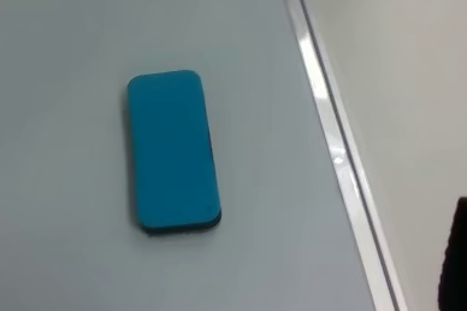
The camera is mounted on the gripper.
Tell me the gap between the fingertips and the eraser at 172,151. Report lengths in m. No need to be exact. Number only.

0.35

